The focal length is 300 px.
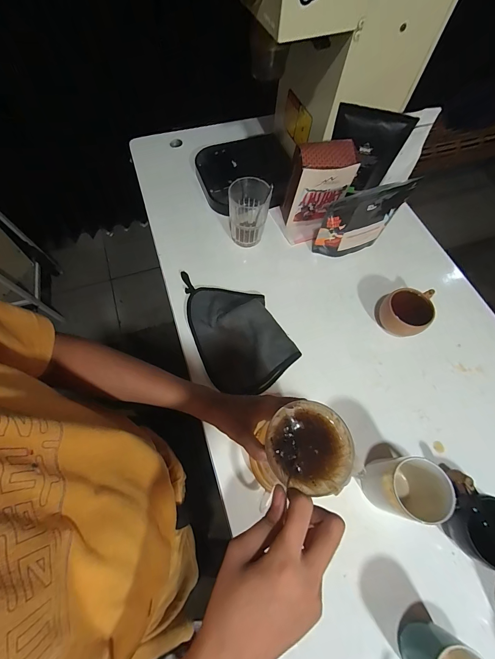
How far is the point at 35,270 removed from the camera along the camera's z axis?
1.47 meters

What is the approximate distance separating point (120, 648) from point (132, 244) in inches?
69.67

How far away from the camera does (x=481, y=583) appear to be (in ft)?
1.41

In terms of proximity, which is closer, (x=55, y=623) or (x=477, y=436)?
(x=55, y=623)

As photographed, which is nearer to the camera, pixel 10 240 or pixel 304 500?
pixel 304 500

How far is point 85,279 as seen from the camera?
5.436 feet

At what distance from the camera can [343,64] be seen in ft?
1.52

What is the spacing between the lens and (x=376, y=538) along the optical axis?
43.4 cm

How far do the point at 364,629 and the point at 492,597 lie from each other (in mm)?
183

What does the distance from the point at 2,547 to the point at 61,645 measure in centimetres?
9.8

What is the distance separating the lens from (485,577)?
16.84 inches

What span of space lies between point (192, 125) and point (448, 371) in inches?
33.01

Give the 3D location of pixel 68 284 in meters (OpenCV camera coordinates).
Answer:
(-1.018, -0.263, 1.637)

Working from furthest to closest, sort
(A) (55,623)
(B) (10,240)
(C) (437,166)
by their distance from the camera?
(C) (437,166) → (B) (10,240) → (A) (55,623)

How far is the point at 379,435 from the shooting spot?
1.635 feet

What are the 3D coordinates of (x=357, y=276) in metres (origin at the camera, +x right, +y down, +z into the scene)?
(0.225, -0.113, 0.618)

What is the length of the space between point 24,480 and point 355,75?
694mm

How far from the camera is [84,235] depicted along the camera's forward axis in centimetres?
175.4

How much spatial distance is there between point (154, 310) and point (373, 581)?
1424mm

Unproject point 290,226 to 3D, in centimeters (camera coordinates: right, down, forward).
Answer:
(9.3, -23.2, 65.5)

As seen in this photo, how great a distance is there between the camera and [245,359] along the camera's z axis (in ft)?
1.74

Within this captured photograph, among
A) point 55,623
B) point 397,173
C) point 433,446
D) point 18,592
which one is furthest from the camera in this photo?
point 397,173

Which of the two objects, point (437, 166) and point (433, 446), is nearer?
point (433, 446)
